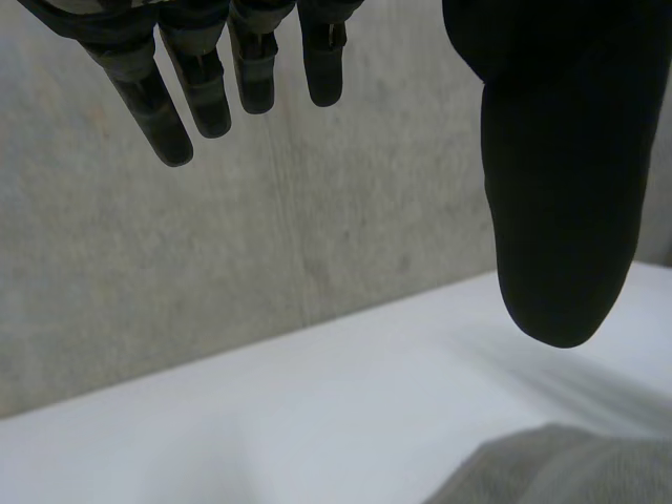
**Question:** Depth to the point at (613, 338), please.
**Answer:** 55.4 cm

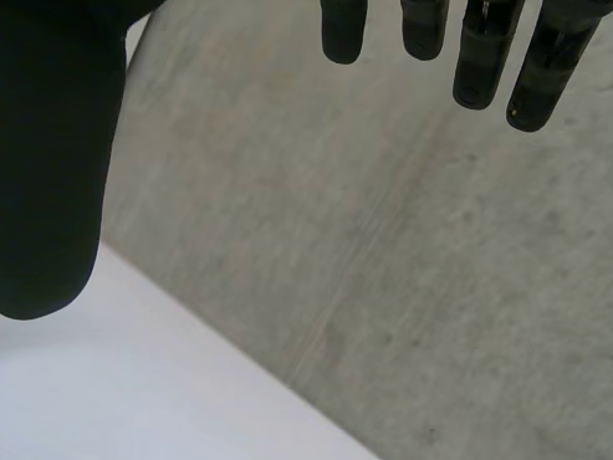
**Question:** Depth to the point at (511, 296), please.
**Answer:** 61.4 cm

